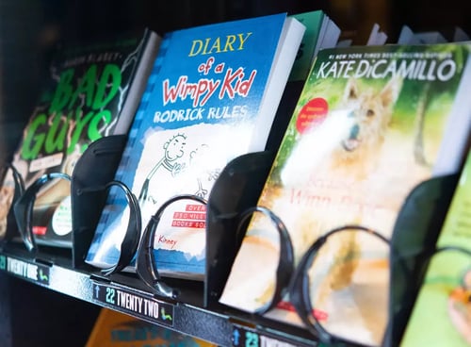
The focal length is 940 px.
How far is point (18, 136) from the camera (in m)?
0.973
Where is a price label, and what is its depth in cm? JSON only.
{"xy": [134, 304], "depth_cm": 73.0}
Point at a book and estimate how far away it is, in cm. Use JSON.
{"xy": [197, 130], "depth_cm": 76.9}
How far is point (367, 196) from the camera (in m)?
0.642
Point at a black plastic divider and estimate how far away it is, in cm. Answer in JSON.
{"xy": [227, 217], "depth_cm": 68.0}
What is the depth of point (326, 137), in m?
0.676
